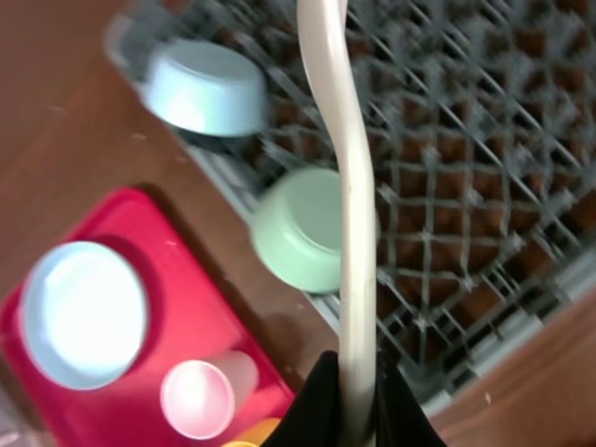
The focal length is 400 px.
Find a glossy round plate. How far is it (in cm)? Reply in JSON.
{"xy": [82, 297], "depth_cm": 52.2}
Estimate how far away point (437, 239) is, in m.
0.423
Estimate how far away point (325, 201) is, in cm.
35.6
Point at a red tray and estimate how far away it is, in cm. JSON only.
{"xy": [107, 416], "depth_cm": 51.0}
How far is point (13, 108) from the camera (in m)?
0.513
